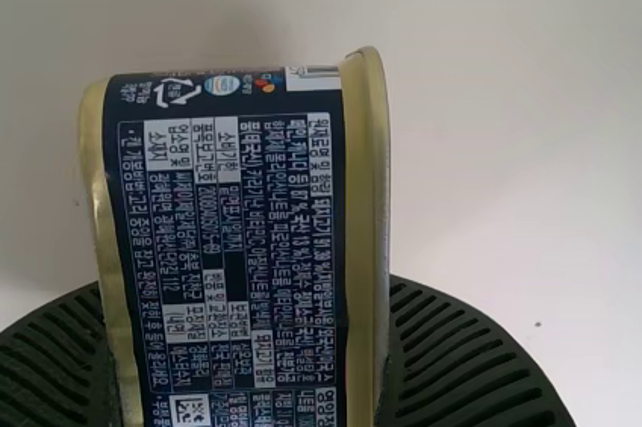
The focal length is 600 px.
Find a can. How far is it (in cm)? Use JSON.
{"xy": [227, 398], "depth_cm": 10.1}
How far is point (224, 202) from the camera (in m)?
0.092
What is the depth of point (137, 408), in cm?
10.1
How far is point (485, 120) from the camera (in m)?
0.185
